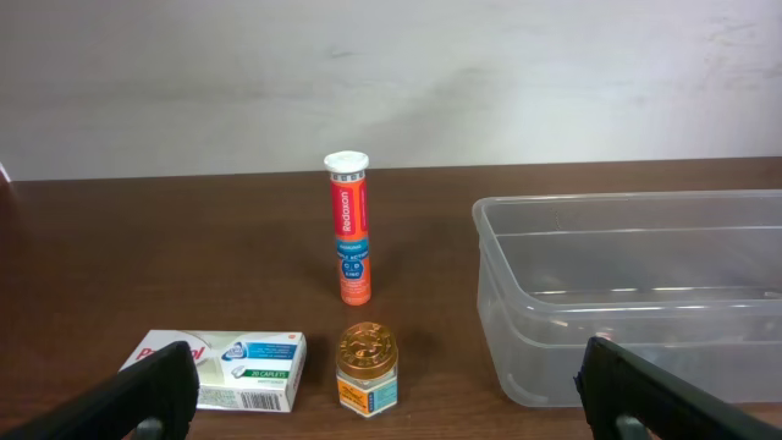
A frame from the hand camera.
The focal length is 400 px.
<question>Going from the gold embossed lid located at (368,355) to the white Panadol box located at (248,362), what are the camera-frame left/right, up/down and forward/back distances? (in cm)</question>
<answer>left: 8.2 centimetres, down: 1.2 centimetres, forward: 2.1 centimetres</answer>
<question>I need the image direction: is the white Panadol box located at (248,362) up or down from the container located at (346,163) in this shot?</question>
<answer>down</answer>
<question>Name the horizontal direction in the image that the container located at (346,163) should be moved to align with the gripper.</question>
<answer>right</answer>
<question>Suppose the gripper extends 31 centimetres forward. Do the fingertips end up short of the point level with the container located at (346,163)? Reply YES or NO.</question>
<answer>NO</answer>
